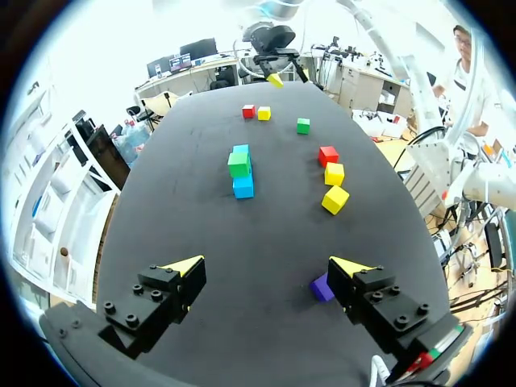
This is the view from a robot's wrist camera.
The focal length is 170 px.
Input: Planning a pinch grasp on the green cube at x=239, y=161: how wide is it? Use a full sentence.
Output: A grasp on the green cube at x=239, y=161 requires a jaw opening of about 35 mm.
Input: Tell me the distance between the camera and the purple cube at x=319, y=286. Use a full sentence.
Output: Measured from the camera, the purple cube at x=319, y=286 is 172 mm away.
